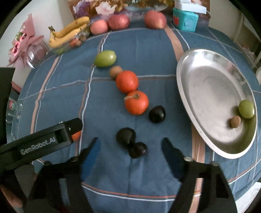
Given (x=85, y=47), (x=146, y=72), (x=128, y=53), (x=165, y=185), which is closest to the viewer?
(x=165, y=185)

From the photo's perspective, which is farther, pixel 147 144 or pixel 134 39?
pixel 134 39

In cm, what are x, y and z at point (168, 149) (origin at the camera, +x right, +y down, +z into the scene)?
(3.8, 3.6, 8.9)

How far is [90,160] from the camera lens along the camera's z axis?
0.270ft

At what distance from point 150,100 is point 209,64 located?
178 millimetres

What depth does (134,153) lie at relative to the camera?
0.402 ft

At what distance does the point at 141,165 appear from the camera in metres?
0.131

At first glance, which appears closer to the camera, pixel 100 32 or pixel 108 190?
pixel 108 190

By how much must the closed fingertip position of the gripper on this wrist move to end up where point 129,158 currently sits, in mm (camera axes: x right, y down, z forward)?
(-2, 32, 8)

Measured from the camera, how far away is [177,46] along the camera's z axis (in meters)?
0.189

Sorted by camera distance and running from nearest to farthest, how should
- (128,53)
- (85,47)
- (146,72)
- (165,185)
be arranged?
(165,185) < (146,72) < (128,53) < (85,47)

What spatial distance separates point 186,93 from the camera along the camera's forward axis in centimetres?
14.7

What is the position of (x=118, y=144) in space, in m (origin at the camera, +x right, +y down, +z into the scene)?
(-0.017, 0.050, 0.148)

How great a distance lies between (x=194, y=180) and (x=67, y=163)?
9.9cm

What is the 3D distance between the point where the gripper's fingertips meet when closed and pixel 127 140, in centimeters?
0.5

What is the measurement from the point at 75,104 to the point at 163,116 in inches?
6.76

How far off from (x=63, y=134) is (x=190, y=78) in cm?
21.8

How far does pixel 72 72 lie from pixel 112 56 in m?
0.128

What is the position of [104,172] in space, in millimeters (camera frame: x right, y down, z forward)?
(-41, 95, 135)

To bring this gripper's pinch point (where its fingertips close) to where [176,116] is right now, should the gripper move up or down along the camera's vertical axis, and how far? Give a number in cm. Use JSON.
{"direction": "up", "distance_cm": 3.1}

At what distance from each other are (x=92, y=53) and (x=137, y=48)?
128 millimetres

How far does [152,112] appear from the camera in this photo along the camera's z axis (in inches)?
5.45

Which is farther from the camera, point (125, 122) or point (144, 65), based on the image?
point (144, 65)

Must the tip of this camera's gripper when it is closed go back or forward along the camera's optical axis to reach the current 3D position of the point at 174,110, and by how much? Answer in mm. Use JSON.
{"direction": "forward", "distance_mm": 21}

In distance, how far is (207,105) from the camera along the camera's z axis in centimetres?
14.1

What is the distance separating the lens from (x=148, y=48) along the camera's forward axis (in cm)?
20.2

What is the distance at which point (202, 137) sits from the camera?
10.0 cm
